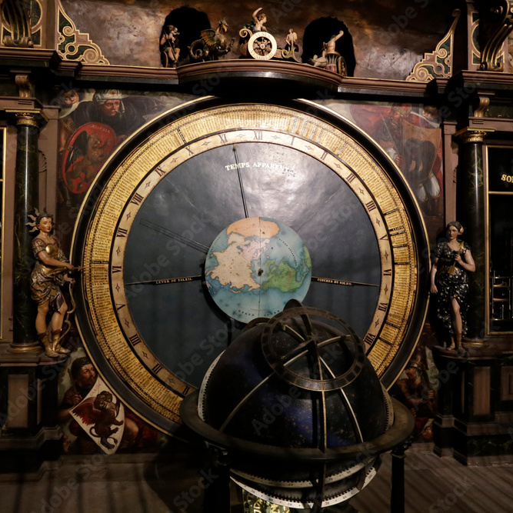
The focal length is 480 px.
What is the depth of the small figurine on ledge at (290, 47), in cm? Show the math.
Opposite edges: (291, 28), (294, 61)
Real size ≈ 31.5 cm
Apparent size = √((294 − 291)² + (61 − 28)²) = 33 px
Depth = focal length × real size / apparent size = 480 × 31.5 / 33 = 458.2 cm
